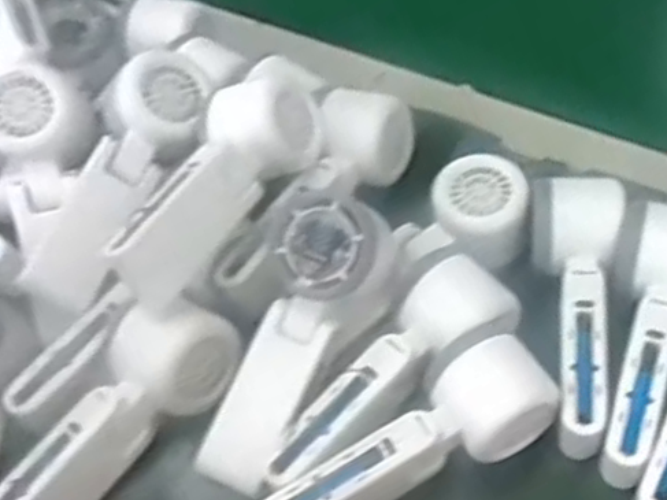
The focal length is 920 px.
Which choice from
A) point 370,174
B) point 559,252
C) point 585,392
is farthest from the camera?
point 370,174

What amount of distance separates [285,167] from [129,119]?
0.317 ft

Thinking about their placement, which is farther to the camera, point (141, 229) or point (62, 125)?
point (62, 125)

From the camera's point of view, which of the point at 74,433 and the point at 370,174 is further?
the point at 370,174

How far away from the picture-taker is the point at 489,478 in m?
0.479

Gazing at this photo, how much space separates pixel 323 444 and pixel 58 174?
23.1 centimetres

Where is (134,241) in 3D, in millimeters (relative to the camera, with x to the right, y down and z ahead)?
(-99, -3, 481)

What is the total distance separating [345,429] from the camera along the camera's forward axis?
47.1 cm

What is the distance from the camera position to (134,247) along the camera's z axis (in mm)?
481

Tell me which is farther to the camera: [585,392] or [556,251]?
[556,251]

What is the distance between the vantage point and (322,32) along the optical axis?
1.145 metres

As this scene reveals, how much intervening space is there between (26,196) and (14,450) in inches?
5.75

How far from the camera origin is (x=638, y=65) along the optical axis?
93.7 cm

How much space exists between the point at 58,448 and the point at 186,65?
9.37 inches

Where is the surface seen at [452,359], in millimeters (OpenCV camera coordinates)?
(64, 59, 486)

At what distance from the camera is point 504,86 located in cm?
106.4

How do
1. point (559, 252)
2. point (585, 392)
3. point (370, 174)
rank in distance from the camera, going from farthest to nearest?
point (370, 174) → point (559, 252) → point (585, 392)

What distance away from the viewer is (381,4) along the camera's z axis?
1.084m

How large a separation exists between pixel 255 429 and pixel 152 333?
0.244 ft

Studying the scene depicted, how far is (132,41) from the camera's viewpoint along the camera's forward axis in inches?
25.48

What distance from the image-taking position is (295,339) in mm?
493

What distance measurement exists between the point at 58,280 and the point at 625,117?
2.276 ft

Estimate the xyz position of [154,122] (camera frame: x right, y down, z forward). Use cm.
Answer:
(-10.3, -7.3, 55.9)
